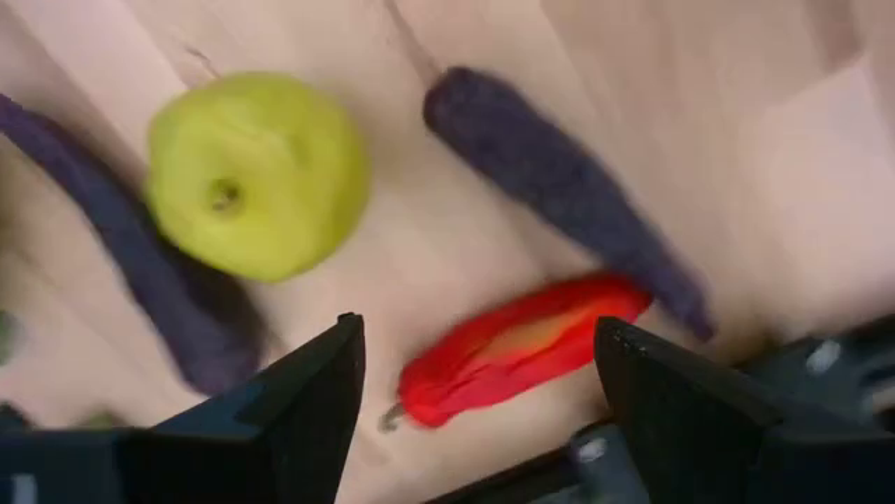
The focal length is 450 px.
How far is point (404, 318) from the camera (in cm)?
22.8
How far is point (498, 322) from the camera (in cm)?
21.1
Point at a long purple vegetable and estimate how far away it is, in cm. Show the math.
Pixel: (480, 114)
Edge pixels: (558, 227), (605, 172)
Apparent size = sqrt((605 - 558)^2 + (227 - 172)^2) = 72 px
Real size: about 2.6 cm
Depth = focal length * real size / apparent size = 450 * 2.6 / 72 = 16.2 cm
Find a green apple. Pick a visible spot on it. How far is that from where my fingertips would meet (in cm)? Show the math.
Where the fingertips would meet: pixel (487, 333), depth: about 10.9 cm
Green apple: pixel (259, 184), depth: about 14.2 cm
Ahead = object depth - fingertip depth = 14.2 - 10.9 = 3.3 cm
Right of the fingertips: about -6.9 cm
Down from the fingertips: about -4.1 cm
Total distance = sqrt(ahead^2 + right^2 + down^2) = sqrt(3.3^2 + (-6.9)^2 + (-4.1)^2) = 8.7 cm
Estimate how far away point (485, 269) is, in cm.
21.4
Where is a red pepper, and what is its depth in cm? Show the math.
Pixel: (523, 343)
Edge pixels: (398, 398), (645, 292)
Apparent size = sqrt((645 - 398)^2 + (398 - 292)^2) = 269 px
Real size: about 12.2 cm
Depth = focal length * real size / apparent size = 450 * 12.2 / 269 = 20.4 cm
